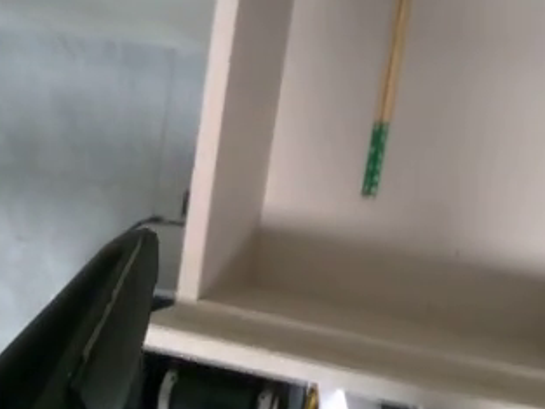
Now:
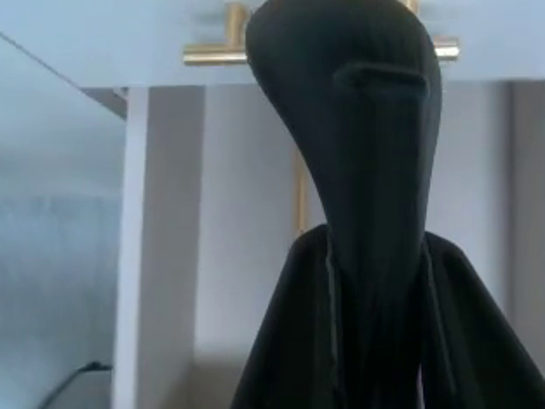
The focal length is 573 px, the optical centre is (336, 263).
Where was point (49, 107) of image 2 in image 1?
out of view
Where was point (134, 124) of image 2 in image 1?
out of view
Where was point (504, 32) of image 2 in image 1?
out of view
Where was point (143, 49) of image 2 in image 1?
out of view
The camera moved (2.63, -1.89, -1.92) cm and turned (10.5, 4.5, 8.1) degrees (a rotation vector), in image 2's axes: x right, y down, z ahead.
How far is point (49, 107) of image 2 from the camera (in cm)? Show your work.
Same point in image 1: out of view, so can't triangulate
Depth by eye ≈ 45.5 cm
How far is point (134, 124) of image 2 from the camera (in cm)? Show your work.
Same point in image 1: out of view, so can't triangulate
Depth by eye ≈ 45.4 cm
